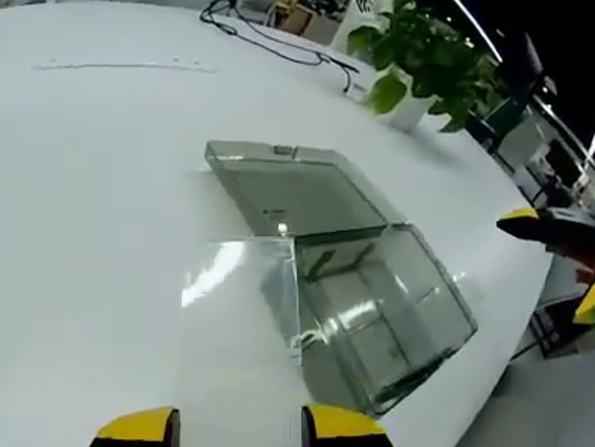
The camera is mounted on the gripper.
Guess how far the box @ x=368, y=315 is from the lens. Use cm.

Estimated at 25 centimeters.

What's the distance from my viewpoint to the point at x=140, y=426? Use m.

Close to 0.07 meters.

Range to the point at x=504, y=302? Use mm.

Estimated at 419 millimeters.

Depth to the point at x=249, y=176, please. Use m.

The point at x=249, y=176 sits about 0.26 meters away.

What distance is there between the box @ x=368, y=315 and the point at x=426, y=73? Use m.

I'd say 0.55 meters.

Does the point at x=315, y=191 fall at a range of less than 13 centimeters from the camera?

Nope

